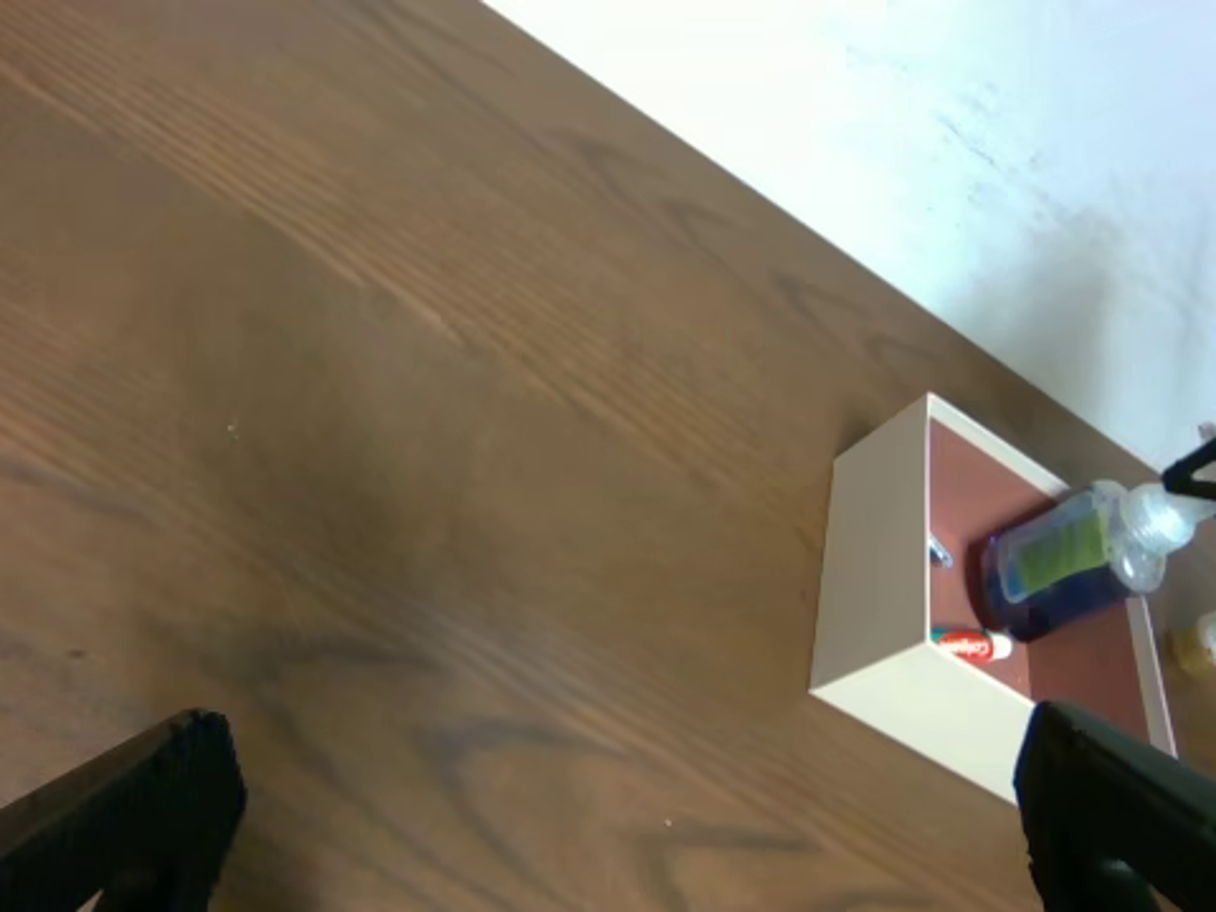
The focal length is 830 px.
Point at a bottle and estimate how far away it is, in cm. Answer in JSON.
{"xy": [1077, 558], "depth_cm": 51.8}
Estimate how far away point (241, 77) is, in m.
0.50
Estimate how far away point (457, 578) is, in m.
0.40
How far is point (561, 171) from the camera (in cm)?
60.8
